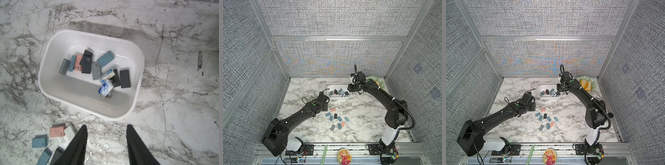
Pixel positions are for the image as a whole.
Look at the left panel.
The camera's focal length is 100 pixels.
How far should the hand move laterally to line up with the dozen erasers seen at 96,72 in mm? left 33 mm
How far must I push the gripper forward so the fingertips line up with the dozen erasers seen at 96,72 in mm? ~186 mm
